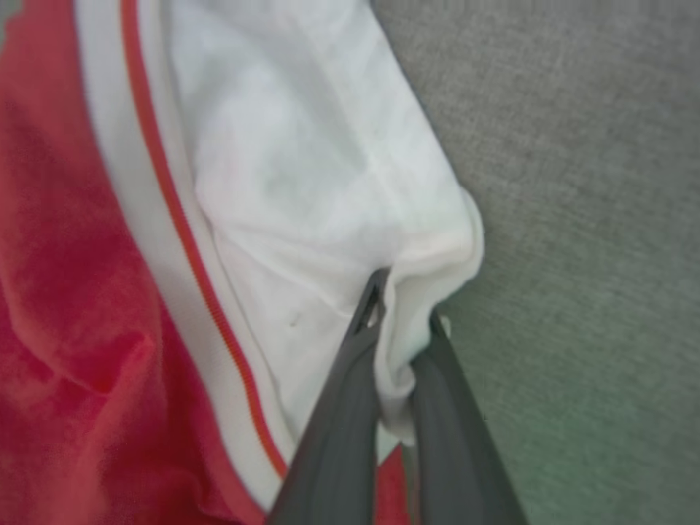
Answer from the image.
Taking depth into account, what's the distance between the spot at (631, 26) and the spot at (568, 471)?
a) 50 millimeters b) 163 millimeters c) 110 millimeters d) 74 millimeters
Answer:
c)
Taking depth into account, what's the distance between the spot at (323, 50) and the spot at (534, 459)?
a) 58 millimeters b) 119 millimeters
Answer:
b)
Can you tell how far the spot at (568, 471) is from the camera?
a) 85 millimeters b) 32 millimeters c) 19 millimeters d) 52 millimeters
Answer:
a)
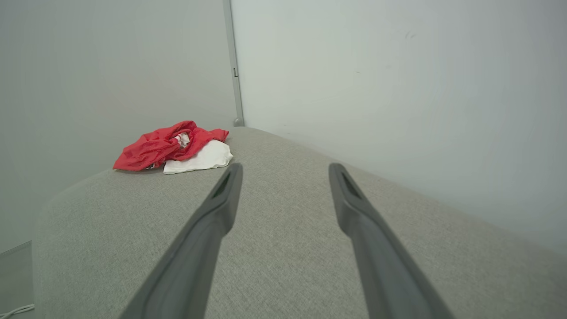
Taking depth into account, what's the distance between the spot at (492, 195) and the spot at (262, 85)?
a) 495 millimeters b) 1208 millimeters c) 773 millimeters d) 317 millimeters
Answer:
c)
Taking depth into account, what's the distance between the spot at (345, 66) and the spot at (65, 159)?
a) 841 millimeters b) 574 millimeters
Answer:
a)
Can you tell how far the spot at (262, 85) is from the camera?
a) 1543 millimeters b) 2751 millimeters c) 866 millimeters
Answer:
c)
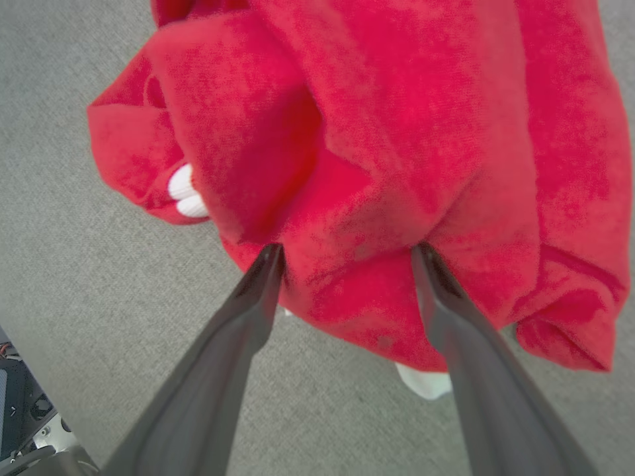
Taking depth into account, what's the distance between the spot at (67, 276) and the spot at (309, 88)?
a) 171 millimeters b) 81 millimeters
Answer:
a)
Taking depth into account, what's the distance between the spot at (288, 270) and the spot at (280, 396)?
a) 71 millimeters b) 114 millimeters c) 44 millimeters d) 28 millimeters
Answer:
a)
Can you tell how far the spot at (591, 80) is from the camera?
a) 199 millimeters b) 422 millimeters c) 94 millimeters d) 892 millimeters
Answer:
c)
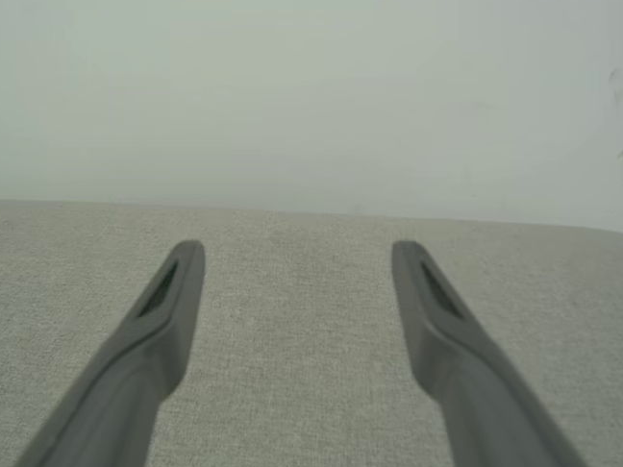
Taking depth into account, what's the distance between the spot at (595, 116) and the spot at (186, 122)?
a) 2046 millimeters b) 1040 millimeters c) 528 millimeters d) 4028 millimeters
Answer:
c)
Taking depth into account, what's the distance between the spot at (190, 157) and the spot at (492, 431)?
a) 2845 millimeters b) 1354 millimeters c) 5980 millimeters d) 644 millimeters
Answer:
d)
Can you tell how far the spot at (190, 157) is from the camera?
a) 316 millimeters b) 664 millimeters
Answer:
b)
